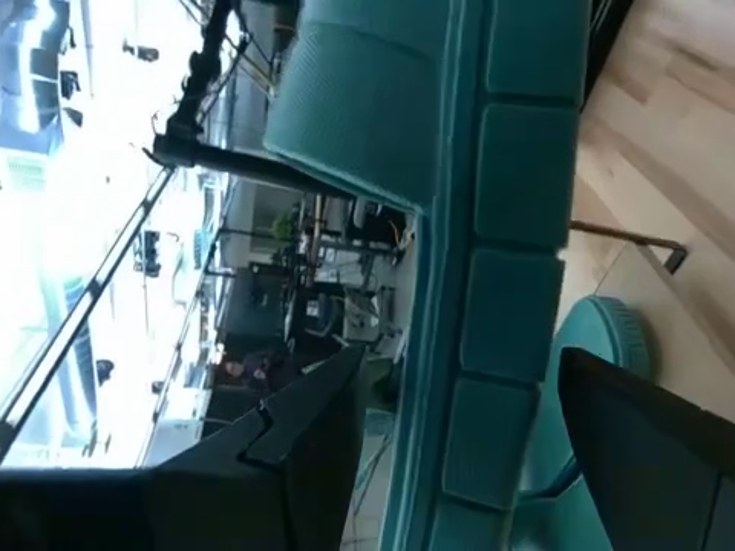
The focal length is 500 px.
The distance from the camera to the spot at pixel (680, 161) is 348 millimeters.
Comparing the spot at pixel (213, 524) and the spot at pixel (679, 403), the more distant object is the spot at pixel (679, 403).
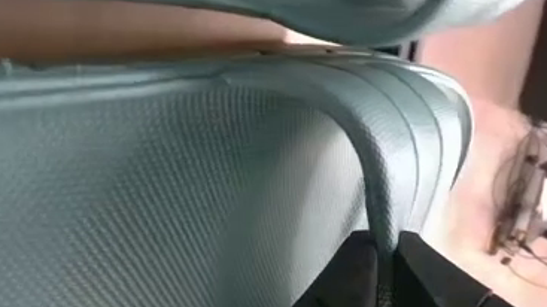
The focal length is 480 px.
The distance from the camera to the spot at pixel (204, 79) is 119 millimeters.
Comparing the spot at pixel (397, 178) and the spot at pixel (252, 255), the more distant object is the spot at pixel (252, 255).
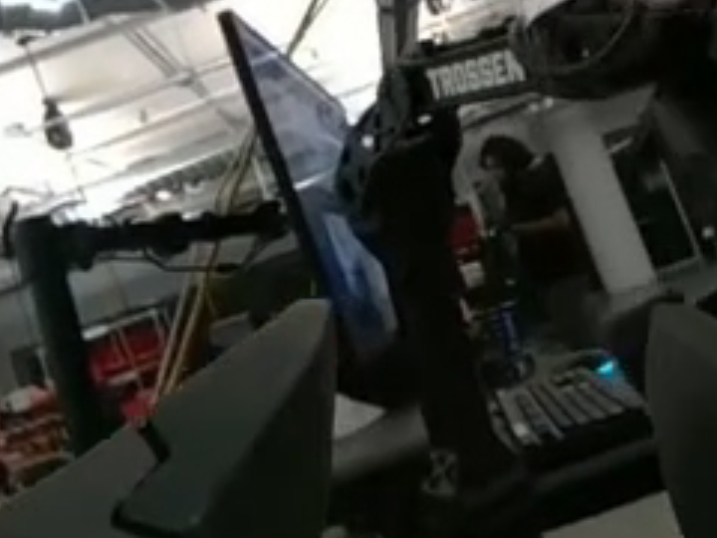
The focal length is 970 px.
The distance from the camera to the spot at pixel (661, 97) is 474 millimeters.
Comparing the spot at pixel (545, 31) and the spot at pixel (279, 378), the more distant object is the spot at pixel (545, 31).
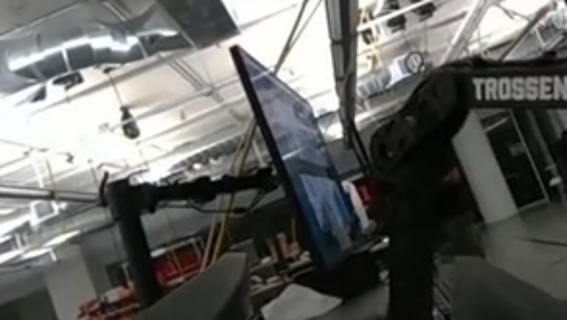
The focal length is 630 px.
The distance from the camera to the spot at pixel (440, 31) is 5080 millimeters.
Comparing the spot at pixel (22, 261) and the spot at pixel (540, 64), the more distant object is the spot at pixel (22, 261).
